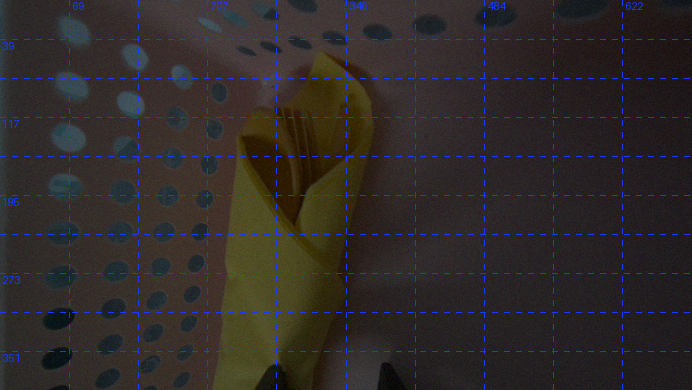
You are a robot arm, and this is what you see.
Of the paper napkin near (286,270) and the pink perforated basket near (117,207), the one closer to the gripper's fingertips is the paper napkin.
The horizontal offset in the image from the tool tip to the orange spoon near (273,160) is 1.9 cm to the left.
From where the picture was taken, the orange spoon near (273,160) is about 9.8 cm away.
